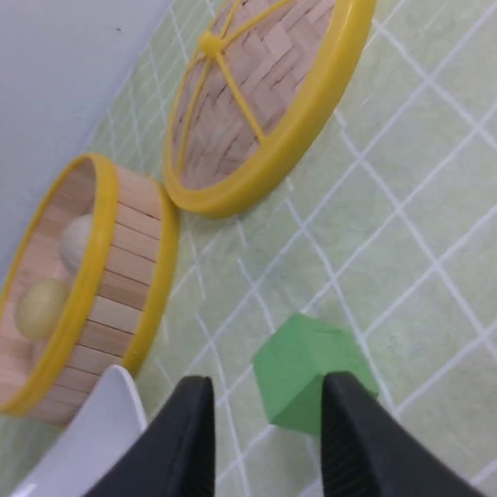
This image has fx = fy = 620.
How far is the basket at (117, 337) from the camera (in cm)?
39.9
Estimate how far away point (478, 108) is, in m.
0.24
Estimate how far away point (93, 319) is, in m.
0.36
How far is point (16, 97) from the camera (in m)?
0.67
